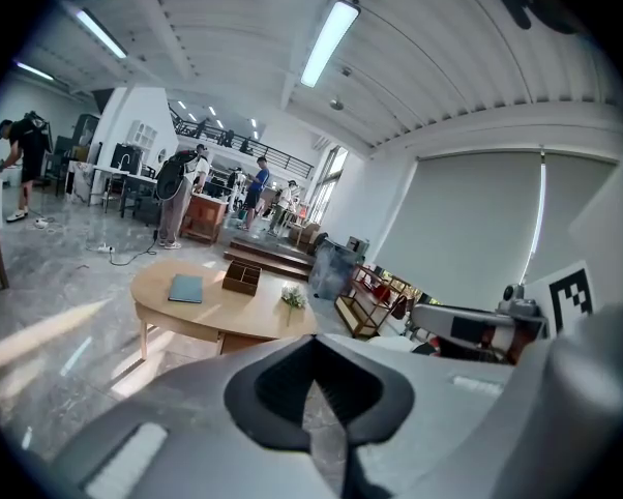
[request] Say how far pixel (211, 260) is from pixel (288, 262).
1. 1.25 meters
2. 6.00 meters
3. 2.10 meters
4. 3.55 meters
[reply] 1.
[request] From the camera, how far is pixel (191, 185)?
1. 0.36 meters
2. 0.59 meters
3. 1.59 meters
4. 0.97 meters
[reply] 3.
[request] From where this photo was taken, how far away is pixel (240, 225)?
1. 3.38 meters
2. 1.80 meters
3. 0.96 meters
4. 0.51 meters
[reply] 1.
[request] How distant is pixel (416, 215) from pixel (191, 185)?
1. 2.85 meters
2. 5.10 meters
[reply] 1.
[request] How far from the camera would you say pixel (416, 215) is?
1. 1.24 meters
2. 0.87 meters
3. 1.77 meters
4. 0.61 meters
[reply] 3.
[request] Tell me the distance from the viewpoint to pixel (211, 260).
1. 3.06 meters
2. 1.89 meters
[reply] 2.
